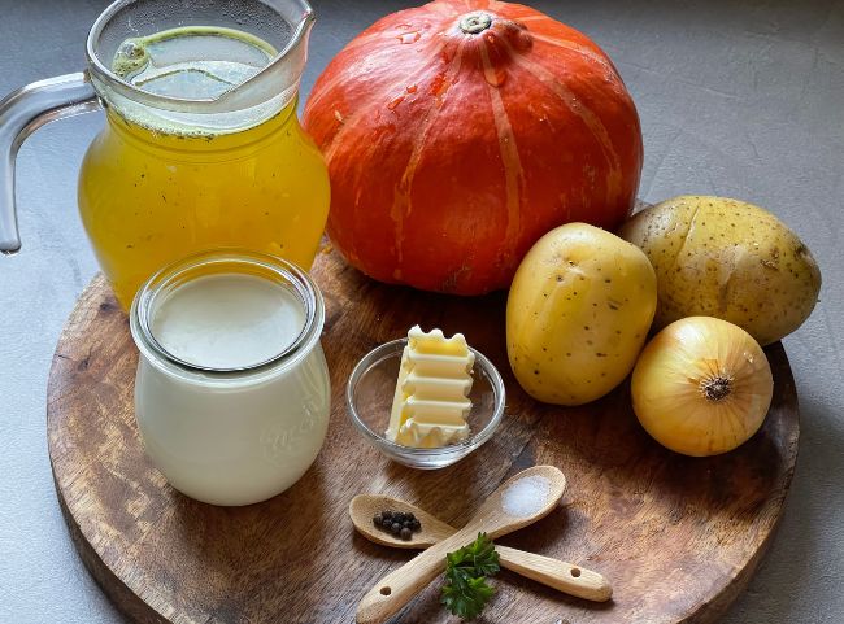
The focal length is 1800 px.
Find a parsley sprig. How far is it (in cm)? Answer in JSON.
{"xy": [470, 577], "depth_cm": 73.7}
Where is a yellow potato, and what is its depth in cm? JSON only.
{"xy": [727, 264], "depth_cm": 82.6}
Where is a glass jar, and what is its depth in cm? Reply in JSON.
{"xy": [231, 375], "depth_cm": 70.7}
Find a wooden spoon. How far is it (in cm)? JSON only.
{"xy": [505, 554], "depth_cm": 75.6}
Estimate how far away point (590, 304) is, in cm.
79.4
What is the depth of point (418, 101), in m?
0.840
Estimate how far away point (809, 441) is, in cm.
86.9
